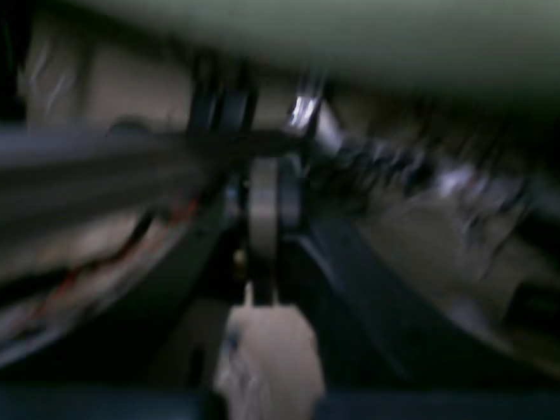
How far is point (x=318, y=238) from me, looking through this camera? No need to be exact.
8 cm
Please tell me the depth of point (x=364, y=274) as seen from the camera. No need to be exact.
7 cm
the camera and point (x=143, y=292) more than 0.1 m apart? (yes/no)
No
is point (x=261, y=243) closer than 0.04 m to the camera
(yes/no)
No
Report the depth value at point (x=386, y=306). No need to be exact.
6 cm
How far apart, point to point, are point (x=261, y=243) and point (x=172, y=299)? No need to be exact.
3 cm
